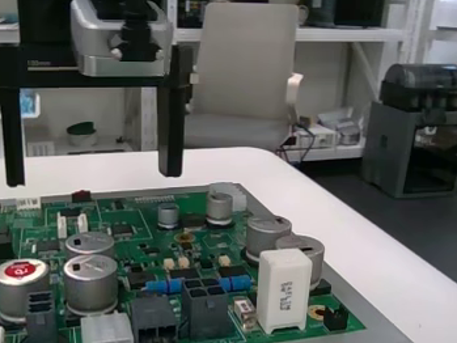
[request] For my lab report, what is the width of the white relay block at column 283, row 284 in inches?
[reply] approx. 0.6 inches
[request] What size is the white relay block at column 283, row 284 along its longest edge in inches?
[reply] approx. 1.0 inches
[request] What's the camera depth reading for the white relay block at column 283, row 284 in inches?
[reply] approx. 6.1 inches
